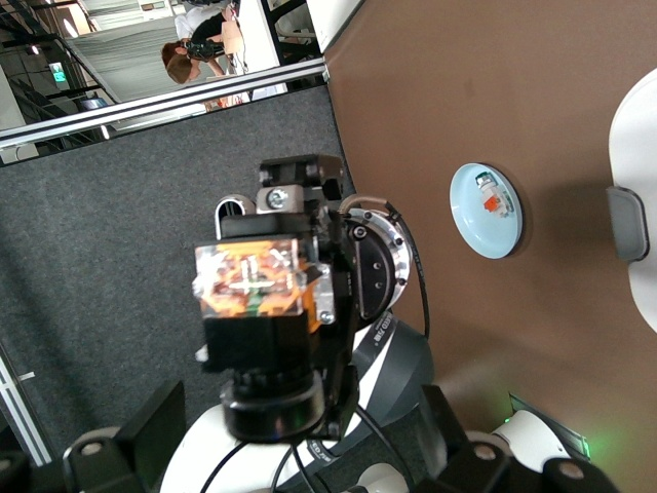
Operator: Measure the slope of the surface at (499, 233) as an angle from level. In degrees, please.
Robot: ~1°
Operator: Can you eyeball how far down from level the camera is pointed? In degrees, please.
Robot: ~14°
